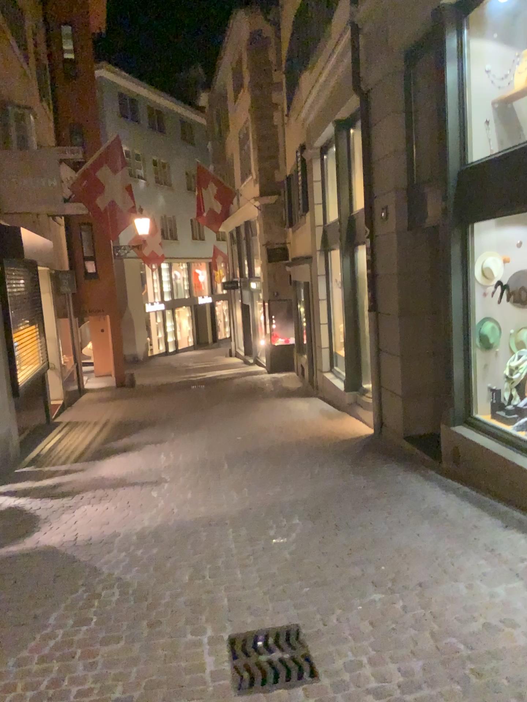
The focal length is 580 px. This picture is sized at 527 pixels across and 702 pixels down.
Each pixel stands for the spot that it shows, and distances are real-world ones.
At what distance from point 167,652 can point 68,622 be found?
69 centimetres

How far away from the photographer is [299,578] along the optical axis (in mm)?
3535

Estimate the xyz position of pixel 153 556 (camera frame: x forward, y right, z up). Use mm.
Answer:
(4008, -745, -1465)

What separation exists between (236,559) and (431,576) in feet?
4.11

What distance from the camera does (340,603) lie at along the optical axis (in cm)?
319

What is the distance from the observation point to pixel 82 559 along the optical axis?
13.2 feet

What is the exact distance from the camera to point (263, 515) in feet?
15.4

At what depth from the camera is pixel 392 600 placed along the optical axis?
3.17 meters

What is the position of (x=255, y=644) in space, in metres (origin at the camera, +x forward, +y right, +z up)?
(2.88, -0.03, -1.48)

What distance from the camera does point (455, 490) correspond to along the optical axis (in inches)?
192

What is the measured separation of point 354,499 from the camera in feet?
16.0

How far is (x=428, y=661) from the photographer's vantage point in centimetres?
261

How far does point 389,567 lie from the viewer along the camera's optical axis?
11.7ft

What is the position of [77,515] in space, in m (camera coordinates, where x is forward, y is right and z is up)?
(4.95, -1.57, -1.46)
